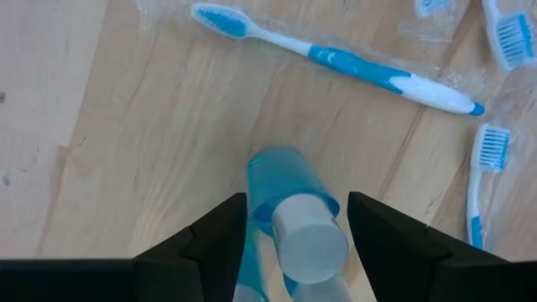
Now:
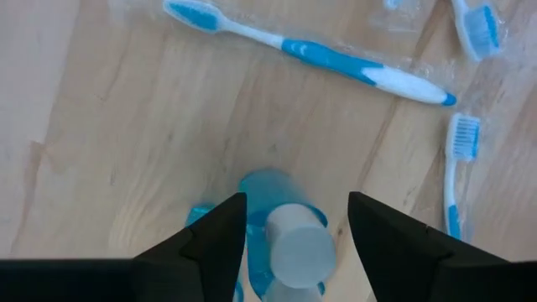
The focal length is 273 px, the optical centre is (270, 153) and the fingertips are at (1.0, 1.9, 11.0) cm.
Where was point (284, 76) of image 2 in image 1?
[310, 83]
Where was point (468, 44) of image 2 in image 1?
[500, 53]
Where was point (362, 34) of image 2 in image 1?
[391, 42]
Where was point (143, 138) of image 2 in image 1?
[167, 143]
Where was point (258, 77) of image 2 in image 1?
[284, 84]
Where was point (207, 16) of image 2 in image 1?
[236, 22]
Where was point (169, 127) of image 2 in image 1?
[193, 132]
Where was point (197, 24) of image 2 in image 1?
[225, 31]
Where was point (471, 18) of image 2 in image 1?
[505, 27]
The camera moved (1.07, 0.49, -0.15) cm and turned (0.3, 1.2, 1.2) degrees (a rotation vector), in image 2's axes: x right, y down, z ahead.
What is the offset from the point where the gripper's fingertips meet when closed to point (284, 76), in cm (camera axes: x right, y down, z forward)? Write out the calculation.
In image 1: (310, 83)
Lens distortion: small
Without the rotation = (310, 83) rotated by (-0.3, -1.2, -1.2) degrees = (303, 84)
Shift in x = 303 − 284 = 19 px
Pixels from centre = 303 − 270 = 33 px
Depth = (focal length × move right − pixels from centre × move ahead) ÷ shift = (273 × 1.07 − 33 × (-0.15)) ÷ 19 = (292.11 − (-4.95)) ÷ 19 = 297.06 ÷ 19 = 15.6 cm
Right of the camera = (x − centre x) × depth ÷ focal length = (284 − 270) × 15.6 ÷ 273 = 0.8 cm
Down from the camera = (y − centre y) × depth ÷ focal length = (76 − 153) × 15.6 ÷ 273 = -4.4 cm
Offset = (right, down, depth) − fingertips = (0.8, -4.4, 15.6) − (1.0, 1.9, 11.0) = (-0.2, -6.3, 4.6) cm
Would the fingertips close on that exact spot? no
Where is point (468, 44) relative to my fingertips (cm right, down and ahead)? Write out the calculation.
In image 1: (500, 53)
Lens distortion: small
Without the rotation = (500, 53) rotated by (-0.3, -1.2, -1.2) degrees = (488, 52)
Shift in x = 488 − 468 = 20 px
Pixels from centre = 488 − 270 = 218 px
Depth = (focal length × move right − pixels from centre × move ahead) ÷ shift = (273 × 1.07 − 218 × (-0.15)) ÷ 20 = (292.11 − (-32.7)) ÷ 20 = 324.81 ÷ 20 = 16.2 cm
Right of the camera ≈ 11.9 cm
Down from the camera ≈ -6.6 cm
Offset = (right, down, depth) − fingertips = (11.9, -6.6, 16.2) − (1.0, 1.9, 11.0) = (10.9, -8.5, 5.2) cm
Would the fingertips close on that exact spot? no
